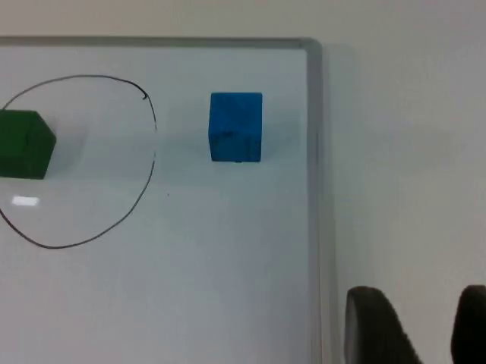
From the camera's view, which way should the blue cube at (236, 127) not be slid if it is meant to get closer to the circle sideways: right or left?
Right.
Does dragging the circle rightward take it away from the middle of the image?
No.
